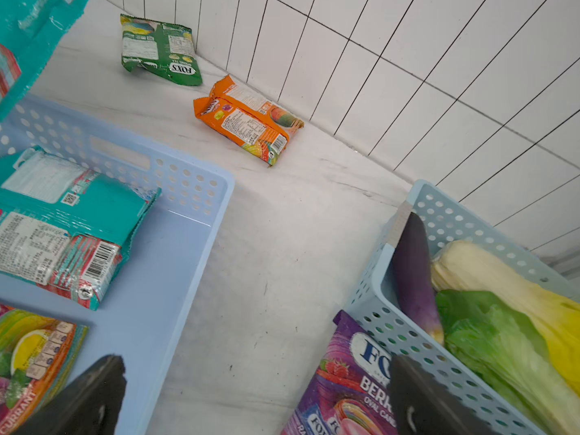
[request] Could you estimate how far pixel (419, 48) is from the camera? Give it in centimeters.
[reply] 44.4cm, roughly.
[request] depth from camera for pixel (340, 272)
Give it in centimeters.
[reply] Roughly 36.8cm.
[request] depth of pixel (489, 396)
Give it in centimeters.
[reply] Maybe 26.4cm.
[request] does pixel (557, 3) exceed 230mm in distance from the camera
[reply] Yes
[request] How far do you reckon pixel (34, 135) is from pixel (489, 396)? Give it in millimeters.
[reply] It's about 505mm.
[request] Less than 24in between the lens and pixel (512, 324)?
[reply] Yes
